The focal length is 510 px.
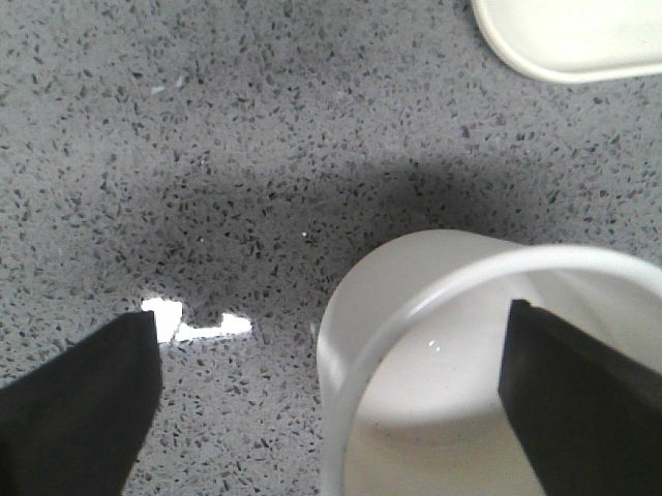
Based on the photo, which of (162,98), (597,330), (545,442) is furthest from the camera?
(162,98)

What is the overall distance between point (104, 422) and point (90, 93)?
125 millimetres

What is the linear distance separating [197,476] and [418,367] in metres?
0.09

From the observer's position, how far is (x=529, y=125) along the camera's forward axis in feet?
0.60

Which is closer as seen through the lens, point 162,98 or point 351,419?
point 351,419

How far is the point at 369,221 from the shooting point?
18.1 cm

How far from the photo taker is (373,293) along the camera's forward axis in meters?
0.13

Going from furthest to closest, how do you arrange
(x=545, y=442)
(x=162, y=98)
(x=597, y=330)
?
(x=162, y=98) > (x=597, y=330) > (x=545, y=442)

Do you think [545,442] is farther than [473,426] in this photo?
No

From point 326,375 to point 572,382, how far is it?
0.205 feet

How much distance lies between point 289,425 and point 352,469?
35 mm

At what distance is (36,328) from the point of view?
17.4 centimetres

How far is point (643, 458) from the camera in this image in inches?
2.70

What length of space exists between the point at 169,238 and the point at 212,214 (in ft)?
0.06

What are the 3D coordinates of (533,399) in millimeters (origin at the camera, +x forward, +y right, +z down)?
(94, 37, 32)

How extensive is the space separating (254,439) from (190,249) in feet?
0.24

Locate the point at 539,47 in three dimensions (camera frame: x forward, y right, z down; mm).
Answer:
(177, 72, -62)

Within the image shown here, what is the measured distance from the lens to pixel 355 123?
0.18 metres

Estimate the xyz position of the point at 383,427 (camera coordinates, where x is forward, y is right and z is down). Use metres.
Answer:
(0.183, 0.018, 0.073)

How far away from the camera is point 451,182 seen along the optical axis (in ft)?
0.60

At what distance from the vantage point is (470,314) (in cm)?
18.4

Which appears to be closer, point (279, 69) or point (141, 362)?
point (141, 362)

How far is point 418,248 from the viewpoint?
0.17m
